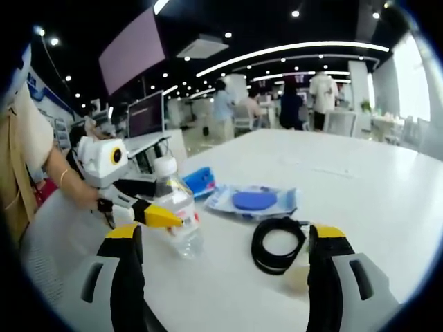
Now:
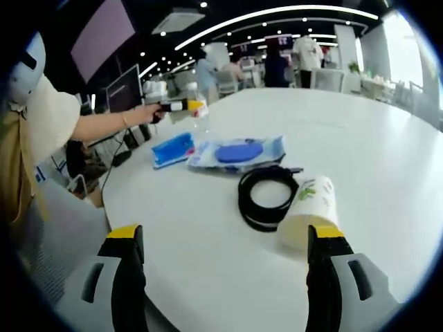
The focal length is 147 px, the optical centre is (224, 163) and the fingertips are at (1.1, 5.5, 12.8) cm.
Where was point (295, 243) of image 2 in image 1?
[300, 287]
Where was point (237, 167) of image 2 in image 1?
[252, 215]
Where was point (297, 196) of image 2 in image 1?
[304, 249]
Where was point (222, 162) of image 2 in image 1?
[239, 208]
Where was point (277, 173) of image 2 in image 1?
[288, 224]
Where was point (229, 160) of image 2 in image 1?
[245, 207]
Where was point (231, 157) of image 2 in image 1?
[247, 204]
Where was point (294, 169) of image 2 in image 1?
[303, 222]
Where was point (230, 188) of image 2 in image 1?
[244, 234]
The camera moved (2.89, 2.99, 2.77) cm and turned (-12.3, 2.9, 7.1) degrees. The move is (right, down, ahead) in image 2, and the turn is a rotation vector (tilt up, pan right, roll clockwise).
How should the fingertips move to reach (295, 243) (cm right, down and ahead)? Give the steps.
Same point in image 1: (300, 287)
Lens distortion: too large to triangulate
Depth ≈ 13.7 cm
Right of the camera ≈ 8.1 cm
Down from the camera ≈ 9.3 cm
Offset = (right, down, depth) - fingertips = (8.1, 9.3, 13.7) - (1.1, 5.5, 12.8) = (7.0, 3.8, 0.9) cm
Would closing now pinch that exact spot? no
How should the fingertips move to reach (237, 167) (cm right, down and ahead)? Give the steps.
Same point in image 1: (252, 215)
Lens distortion: too large to triangulate
Depth ≈ 27.3 cm
Right of the camera = (x - centre x) * depth / focal length = (237 - 224) * 27.3 / 147 = 2.4 cm
Down from the camera = (y - centre y) * depth / focal length = (167 - 163) * 27.3 / 147 = 0.7 cm
Offset = (right, down, depth) - fingertips = (2.4, 0.7, 27.3) - (1.1, 5.5, 12.8) = (1.3, -4.8, 14.5) cm
Would closing now pinch that exact spot? no
